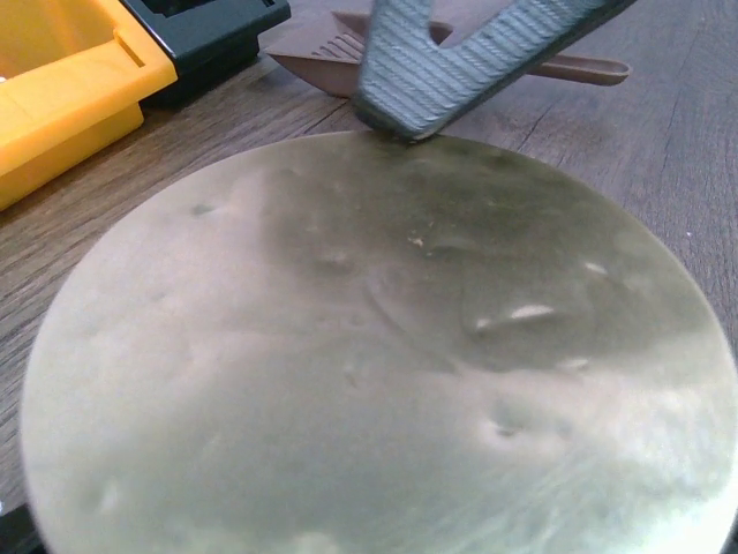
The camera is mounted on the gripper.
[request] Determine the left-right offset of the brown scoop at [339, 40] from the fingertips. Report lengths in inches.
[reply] Should be 0.9 inches left.
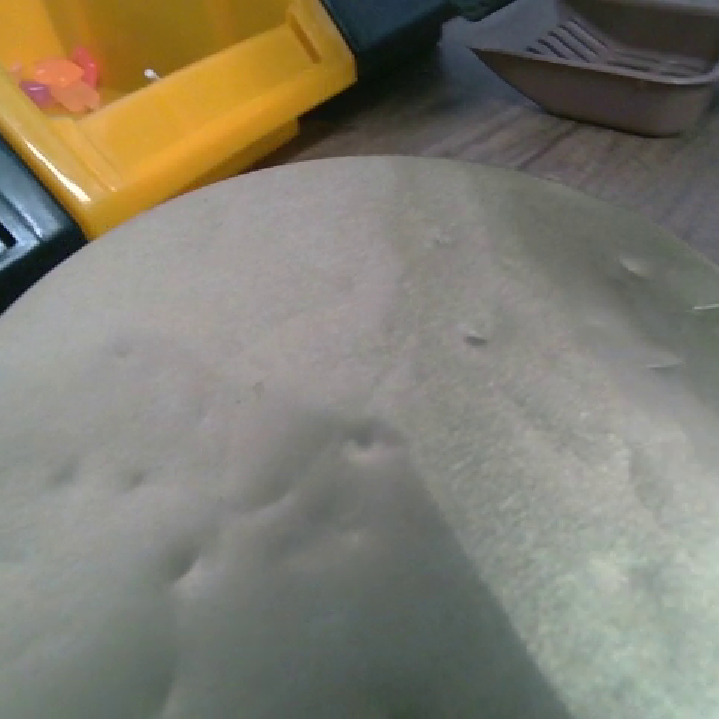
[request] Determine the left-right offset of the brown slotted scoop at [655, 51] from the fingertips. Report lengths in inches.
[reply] Should be 5.1 inches right.
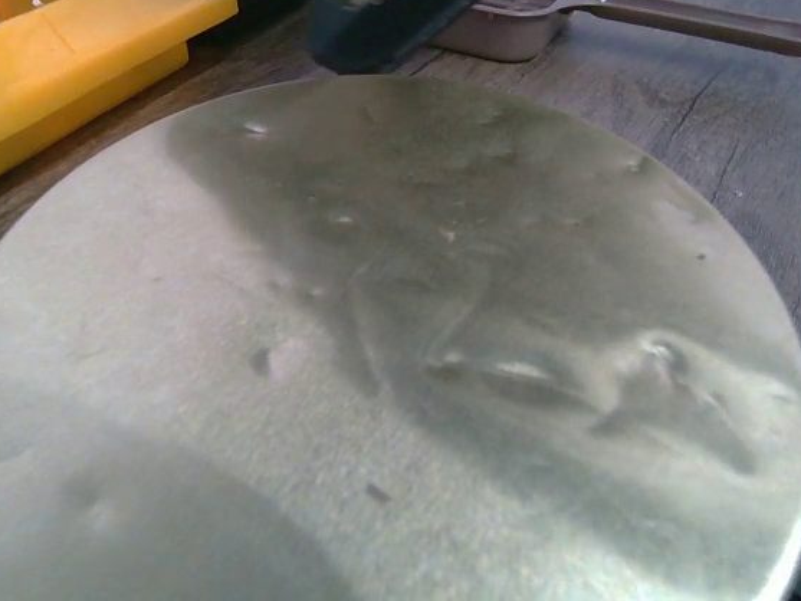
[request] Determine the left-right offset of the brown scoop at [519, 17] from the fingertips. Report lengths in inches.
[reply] Should be 2.4 inches right.
